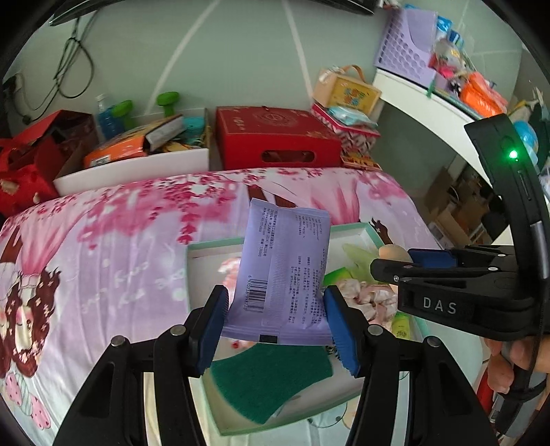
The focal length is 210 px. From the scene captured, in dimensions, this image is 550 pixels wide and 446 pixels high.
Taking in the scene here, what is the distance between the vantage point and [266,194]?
38.3 cm

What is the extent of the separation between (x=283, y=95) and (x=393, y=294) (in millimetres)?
694

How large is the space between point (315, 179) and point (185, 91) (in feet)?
1.63

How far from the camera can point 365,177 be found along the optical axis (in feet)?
1.58

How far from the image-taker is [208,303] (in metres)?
0.09

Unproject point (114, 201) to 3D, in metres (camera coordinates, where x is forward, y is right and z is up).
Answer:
(0.310, -0.298, 0.065)

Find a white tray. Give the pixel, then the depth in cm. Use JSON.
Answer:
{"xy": [220, 248], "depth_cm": 27.9}

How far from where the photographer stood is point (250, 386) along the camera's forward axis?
5.64 inches

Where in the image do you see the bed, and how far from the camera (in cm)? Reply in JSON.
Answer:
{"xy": [102, 240], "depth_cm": 25.8}

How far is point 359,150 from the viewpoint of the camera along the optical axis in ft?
2.12

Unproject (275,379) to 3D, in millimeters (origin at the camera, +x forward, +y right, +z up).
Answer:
(148, 1, -121)

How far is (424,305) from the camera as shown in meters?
0.08

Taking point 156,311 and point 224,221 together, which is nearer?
point 156,311

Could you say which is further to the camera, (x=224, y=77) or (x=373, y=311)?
(x=224, y=77)

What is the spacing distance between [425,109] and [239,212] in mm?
609

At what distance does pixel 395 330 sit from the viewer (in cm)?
21.8

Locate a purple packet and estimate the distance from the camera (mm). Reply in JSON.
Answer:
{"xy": [285, 274], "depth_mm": 112}

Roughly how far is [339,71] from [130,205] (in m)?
0.71

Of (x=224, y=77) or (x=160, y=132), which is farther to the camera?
(x=224, y=77)

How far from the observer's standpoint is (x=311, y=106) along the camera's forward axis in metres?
0.67
